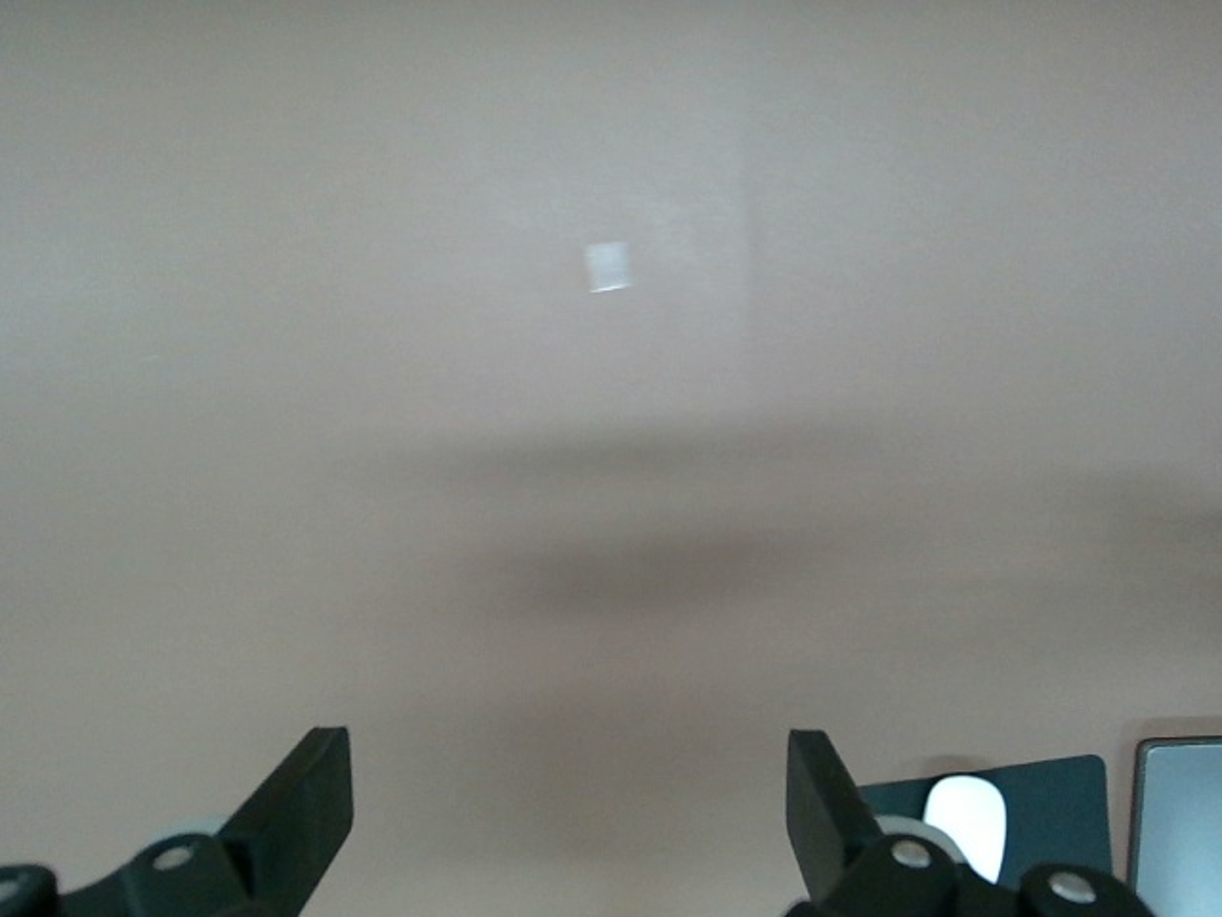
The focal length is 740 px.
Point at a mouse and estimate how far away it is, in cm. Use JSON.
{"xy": [965, 824], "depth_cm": 53.7}
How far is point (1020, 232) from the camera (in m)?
0.472
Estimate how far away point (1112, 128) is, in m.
0.457
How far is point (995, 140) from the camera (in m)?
0.461
